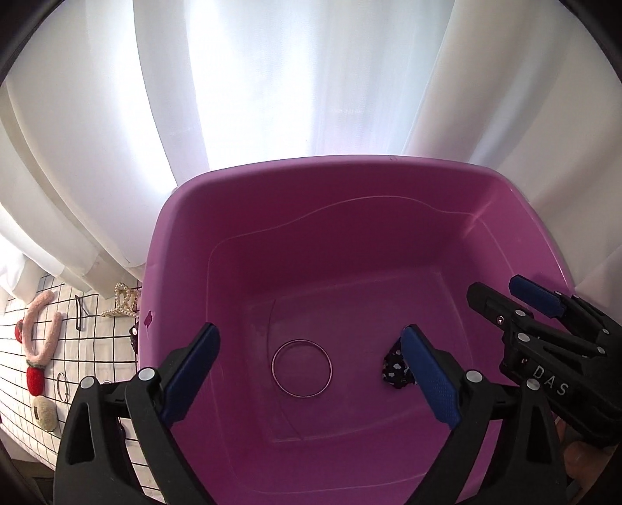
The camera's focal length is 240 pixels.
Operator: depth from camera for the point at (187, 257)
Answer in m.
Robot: 0.155 m
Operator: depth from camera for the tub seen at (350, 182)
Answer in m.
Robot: 0.194 m
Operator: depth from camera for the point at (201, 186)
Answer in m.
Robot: 0.156 m
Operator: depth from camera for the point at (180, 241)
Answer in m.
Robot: 0.146 m
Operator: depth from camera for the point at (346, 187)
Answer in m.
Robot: 0.197 m
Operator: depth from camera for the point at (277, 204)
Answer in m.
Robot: 0.195 m
